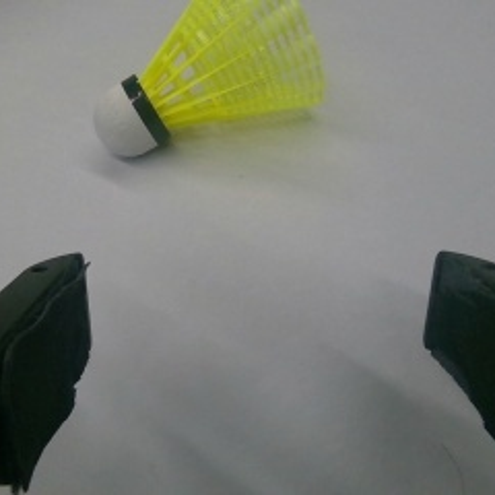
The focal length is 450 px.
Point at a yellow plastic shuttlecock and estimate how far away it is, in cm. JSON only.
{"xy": [234, 67], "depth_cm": 15.2}
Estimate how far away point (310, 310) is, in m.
0.128
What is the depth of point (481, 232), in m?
0.139
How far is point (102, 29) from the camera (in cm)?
24.9
